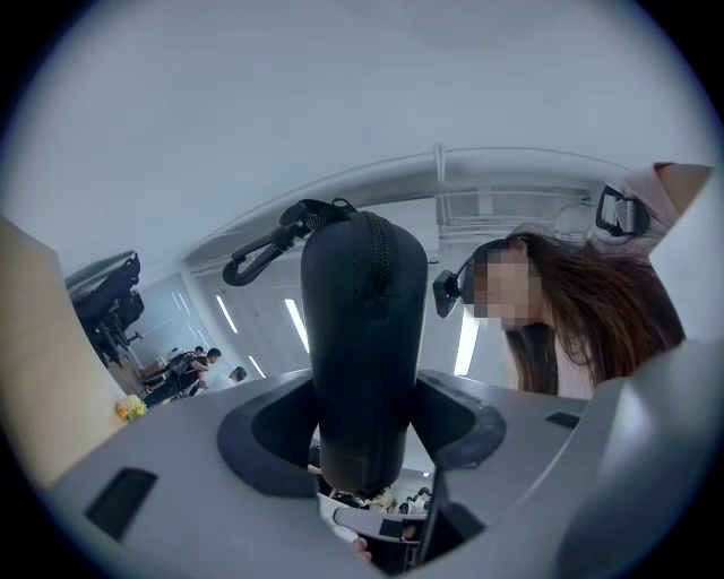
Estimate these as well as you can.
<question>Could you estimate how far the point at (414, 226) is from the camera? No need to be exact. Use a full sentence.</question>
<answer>In camera coordinates, the point at (414, 226) has a depth of 158 centimeters.</answer>
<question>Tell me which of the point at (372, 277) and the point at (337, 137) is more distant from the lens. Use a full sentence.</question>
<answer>Of the point at (372, 277) and the point at (337, 137), the one farther from the camera is the point at (337, 137).</answer>
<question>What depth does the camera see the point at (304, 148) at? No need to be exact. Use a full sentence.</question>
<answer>The distance from the camera to the point at (304, 148) comes out to 57 centimeters.</answer>
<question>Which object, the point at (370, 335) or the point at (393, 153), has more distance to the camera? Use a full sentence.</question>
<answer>Of the point at (370, 335) and the point at (393, 153), the more distant from the viewpoint is the point at (393, 153).</answer>
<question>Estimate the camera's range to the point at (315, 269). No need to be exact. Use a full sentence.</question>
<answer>In this image, the depth of the point at (315, 269) is roughly 8 centimeters.</answer>
